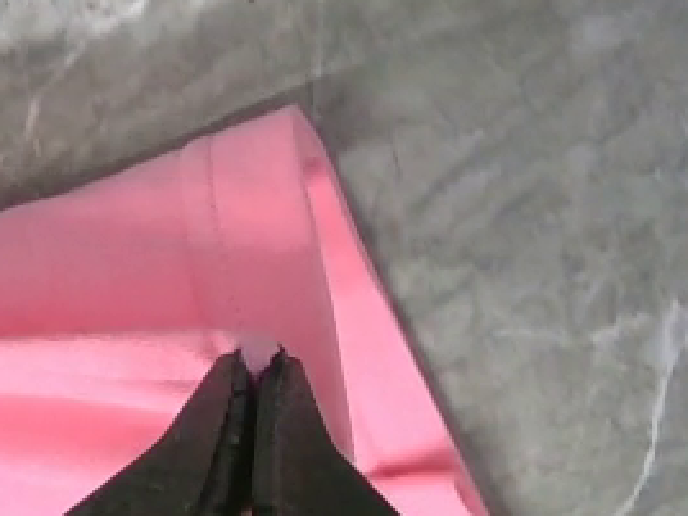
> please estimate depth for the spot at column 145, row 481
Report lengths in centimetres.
9.5 cm
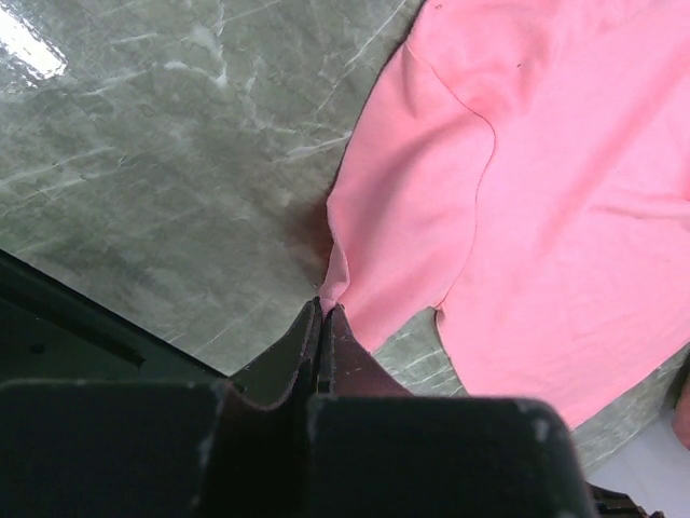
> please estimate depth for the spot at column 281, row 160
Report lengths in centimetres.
20.6 cm
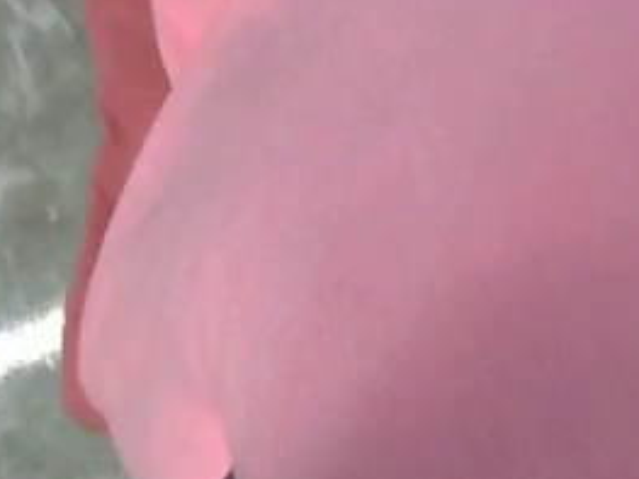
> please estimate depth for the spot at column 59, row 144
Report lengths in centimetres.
39.9 cm
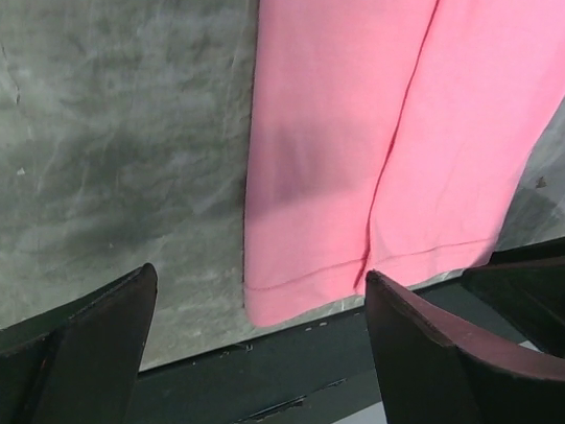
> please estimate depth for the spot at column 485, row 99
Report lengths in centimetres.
23.1 cm
